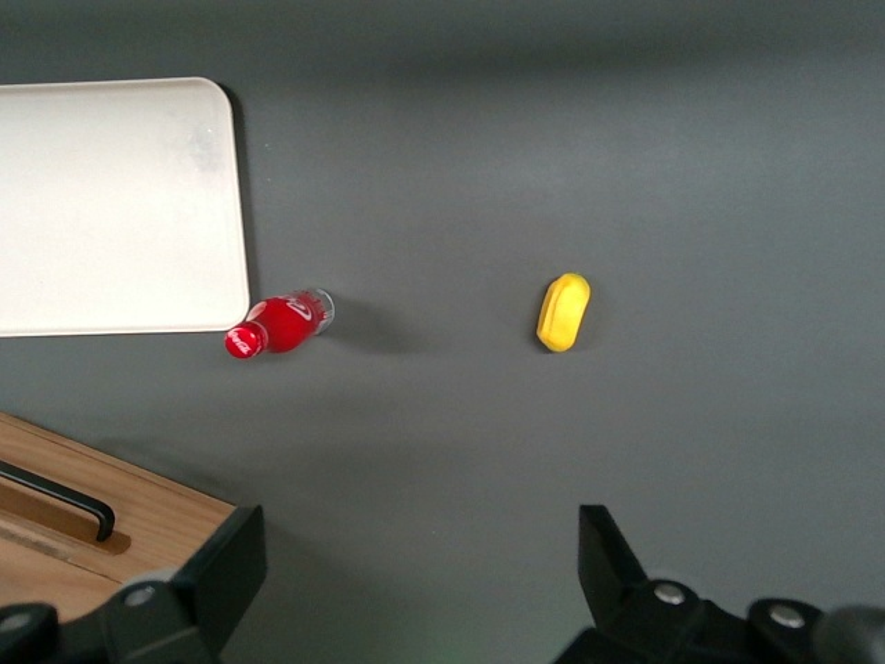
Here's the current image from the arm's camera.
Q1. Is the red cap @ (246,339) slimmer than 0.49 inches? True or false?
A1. False

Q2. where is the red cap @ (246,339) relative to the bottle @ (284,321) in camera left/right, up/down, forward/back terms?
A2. 0.5 inches left, then 0.6 inches down, then 2.0 inches back

